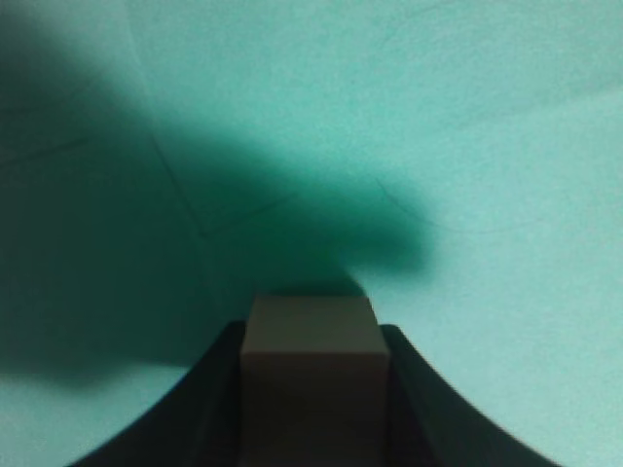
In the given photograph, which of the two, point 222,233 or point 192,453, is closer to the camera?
point 192,453

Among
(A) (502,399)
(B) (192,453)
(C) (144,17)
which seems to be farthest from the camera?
(A) (502,399)

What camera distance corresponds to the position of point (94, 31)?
0.115 meters

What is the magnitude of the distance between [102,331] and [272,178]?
0.061m

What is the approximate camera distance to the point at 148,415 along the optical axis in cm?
7.8

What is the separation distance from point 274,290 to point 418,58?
0.230 feet

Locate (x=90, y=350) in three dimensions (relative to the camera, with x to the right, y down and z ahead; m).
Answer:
(-0.060, 0.036, 0.129)

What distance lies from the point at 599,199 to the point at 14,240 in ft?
0.501

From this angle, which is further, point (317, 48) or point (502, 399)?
point (502, 399)

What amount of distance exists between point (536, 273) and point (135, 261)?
0.108m

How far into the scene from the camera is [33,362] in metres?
0.128

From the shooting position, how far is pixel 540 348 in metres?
0.136

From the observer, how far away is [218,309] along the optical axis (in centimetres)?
12.8

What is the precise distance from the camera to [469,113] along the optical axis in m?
0.123

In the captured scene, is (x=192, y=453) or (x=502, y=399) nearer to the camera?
(x=192, y=453)

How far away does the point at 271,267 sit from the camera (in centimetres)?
12.7

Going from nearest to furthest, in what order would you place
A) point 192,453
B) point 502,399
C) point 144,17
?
point 192,453 < point 144,17 < point 502,399

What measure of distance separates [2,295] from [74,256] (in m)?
0.022

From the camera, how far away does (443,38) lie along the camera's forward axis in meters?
0.119

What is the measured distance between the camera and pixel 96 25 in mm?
114

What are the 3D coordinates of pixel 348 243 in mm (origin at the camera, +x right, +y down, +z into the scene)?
(9, 7, 127)

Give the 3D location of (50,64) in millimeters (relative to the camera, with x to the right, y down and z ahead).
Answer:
(-63, -36, 115)

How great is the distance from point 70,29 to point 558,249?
136 mm
